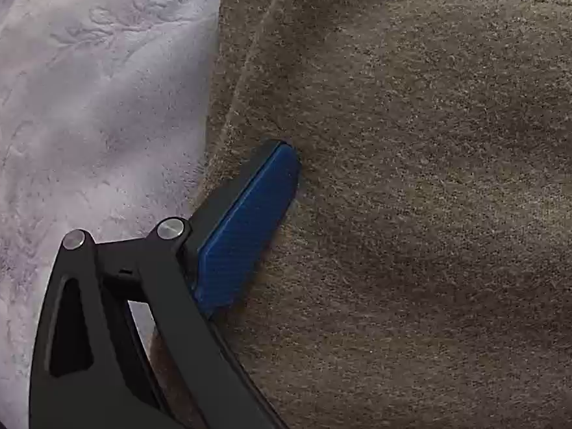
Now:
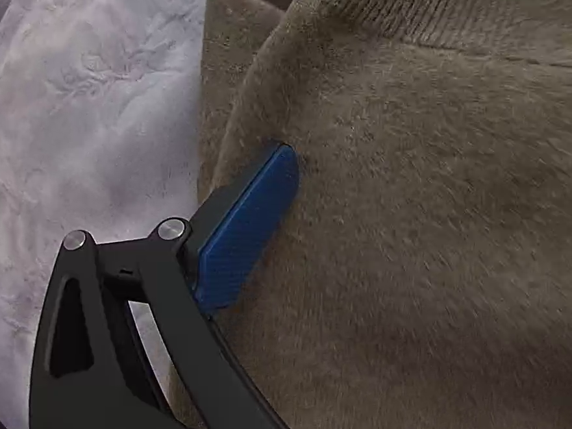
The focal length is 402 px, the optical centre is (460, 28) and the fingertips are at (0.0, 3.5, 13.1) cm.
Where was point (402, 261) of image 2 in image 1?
[418, 180]
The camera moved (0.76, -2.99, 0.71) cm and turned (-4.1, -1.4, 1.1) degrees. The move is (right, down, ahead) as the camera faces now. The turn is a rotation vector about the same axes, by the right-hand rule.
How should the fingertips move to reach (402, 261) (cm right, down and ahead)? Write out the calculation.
Same point in image 1: (418, 180)
Lens distortion: too large to triangulate
Depth by eye ≈ 9.4 cm
Right of the camera ≈ -1.6 cm
Down from the camera ≈ 6.2 cm
Offset = (right, down, depth) - fingertips = (-1.6, 6.2, 9.4) - (0.0, 3.5, 13.1) = (-1.6, 2.7, -3.7) cm
Would closing now pinch that exact spot? maybe
